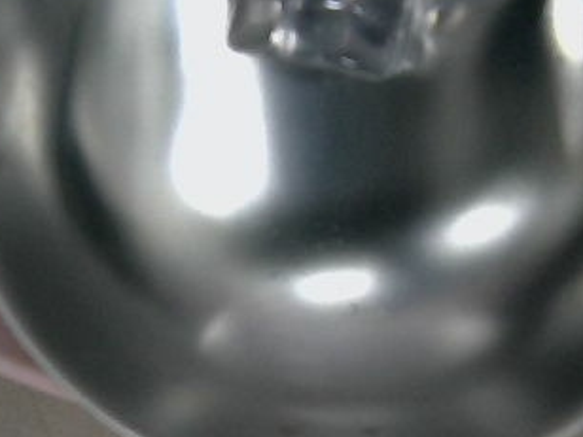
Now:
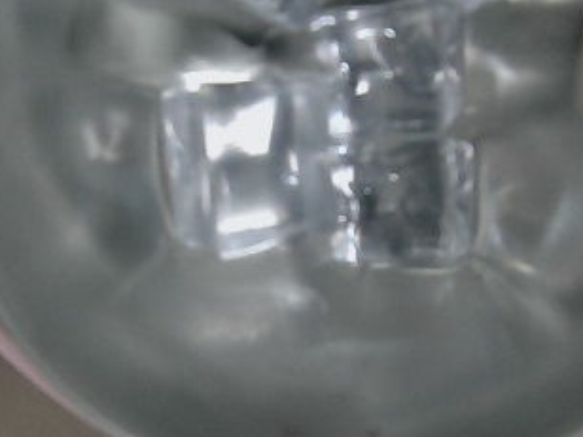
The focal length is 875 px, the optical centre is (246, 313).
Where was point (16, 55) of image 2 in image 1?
out of view
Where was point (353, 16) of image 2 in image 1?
out of view
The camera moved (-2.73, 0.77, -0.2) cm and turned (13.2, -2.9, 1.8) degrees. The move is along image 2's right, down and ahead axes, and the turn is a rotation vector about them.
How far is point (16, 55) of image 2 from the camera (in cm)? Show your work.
Same point in image 1: out of view, so can't triangulate
Depth ≈ 13.9 cm
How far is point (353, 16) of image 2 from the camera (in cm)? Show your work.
Same point in image 1: out of view, so can't triangulate
Depth ≈ 14.2 cm
